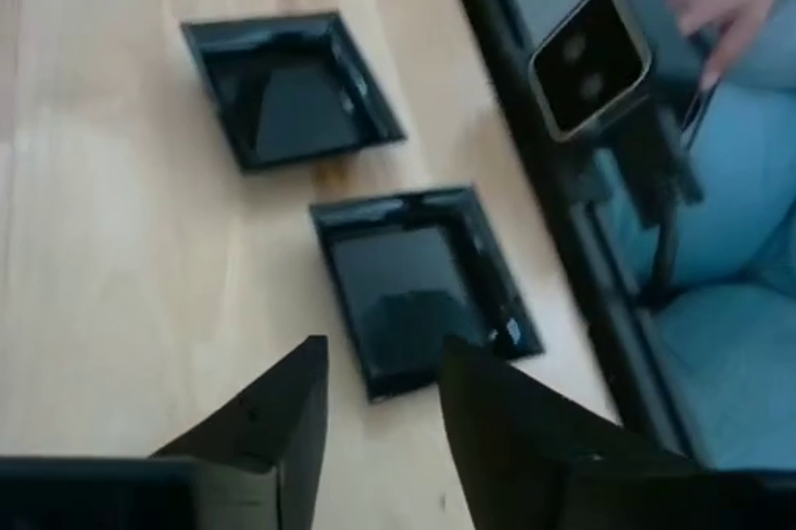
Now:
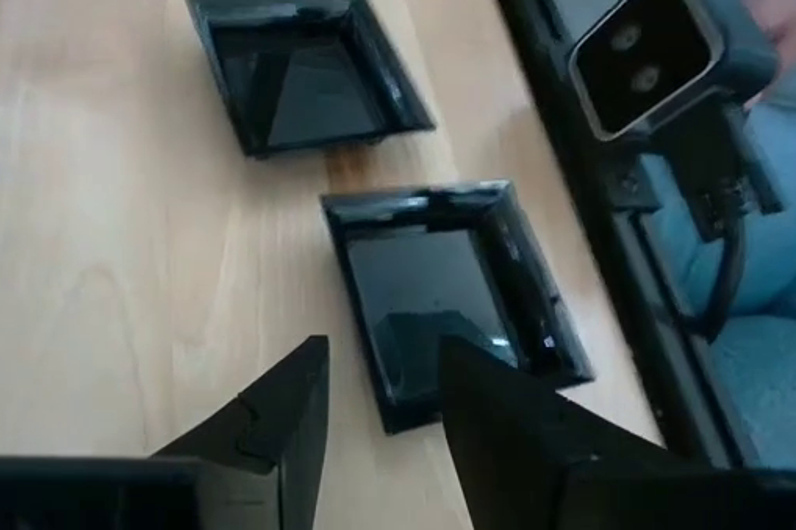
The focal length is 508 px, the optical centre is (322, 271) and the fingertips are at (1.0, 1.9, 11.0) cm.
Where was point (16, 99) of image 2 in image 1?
[41, 130]
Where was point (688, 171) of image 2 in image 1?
[630, 166]
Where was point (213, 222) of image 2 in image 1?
[217, 231]
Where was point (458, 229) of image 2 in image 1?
[430, 225]
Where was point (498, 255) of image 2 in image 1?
[465, 247]
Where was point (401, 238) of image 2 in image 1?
[379, 237]
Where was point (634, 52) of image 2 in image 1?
[582, 61]
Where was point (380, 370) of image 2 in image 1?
[364, 350]
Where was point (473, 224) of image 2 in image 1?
[442, 220]
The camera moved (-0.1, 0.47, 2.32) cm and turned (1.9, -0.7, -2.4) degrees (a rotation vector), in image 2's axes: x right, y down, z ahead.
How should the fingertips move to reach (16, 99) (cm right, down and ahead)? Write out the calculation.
In image 1: (41, 130)
Lens distortion: small
Corrected for the turn = (41, 130) rotated by (-1.9, 0.7, 2.4) degrees = (57, 138)
Parallax in x = 57 - 16 = 41 px
Pixels from centre = 57 - 322 = -265 px
Depth = (focal length × move right - pixels from centre × move ahead) / parallax = (508 × (-0.1) - (-265) × 2.32) / 41 = (-50.8 - (-614.8)) / 41 = 564 / 41 = 13.8 cm
Right of the camera = (x - centre x) × depth / focal length = (16 - 322) × 13.8 / 508 = -8.3 cm
Down from the camera = (y - centre y) × depth / focal length = (99 - 271) × 13.8 / 508 = -4.7 cm
Offset = (right, down, depth) - fingertips = (-8.3, -4.7, 13.8) - (1.0, 1.9, 11.0) = (-9.3, -6.6, 2.8) cm
If I closed now, would that point be between the fingertips? no
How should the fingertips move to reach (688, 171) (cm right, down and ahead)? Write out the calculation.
In image 1: (630, 166)
Lens distortion: small
Corrected for the turn = (630, 166) rotated by (-1.9, 0.7, 2.4) degrees = (641, 196)
Parallax in x = 641 - 688 = -47 px
Pixels from centre = 641 - 322 = 319 px
Depth = (focal length × move right - pixels from centre × move ahead) / parallax = (508 × (-0.1) - 319 × 2.32) / (-47) = (-50.8 - 740.08) / (-47) = -790.88 / (-47) = 16.8 cm
Right of the camera ≈ 12.3 cm
Down from the camera ≈ -3.3 cm
Offset = (right, down, depth) - fingertips = (12.3, -3.3, 16.8) - (1.0, 1.9, 11.0) = (11.3, -5.2, 5.8) cm
If I closed now, would that point be between the fingertips? no
